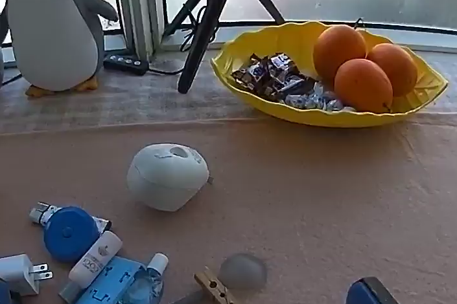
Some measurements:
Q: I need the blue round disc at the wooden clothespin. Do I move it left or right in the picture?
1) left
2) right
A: 2
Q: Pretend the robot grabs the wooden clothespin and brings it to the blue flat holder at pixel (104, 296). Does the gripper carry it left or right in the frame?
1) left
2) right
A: 1
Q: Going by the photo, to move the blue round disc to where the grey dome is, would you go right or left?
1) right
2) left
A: 1
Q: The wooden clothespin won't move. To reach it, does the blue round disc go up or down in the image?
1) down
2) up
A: 1
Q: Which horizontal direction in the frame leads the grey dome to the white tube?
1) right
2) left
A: 2
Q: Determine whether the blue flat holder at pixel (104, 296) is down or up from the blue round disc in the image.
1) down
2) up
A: 1
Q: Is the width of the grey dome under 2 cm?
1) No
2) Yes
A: 1
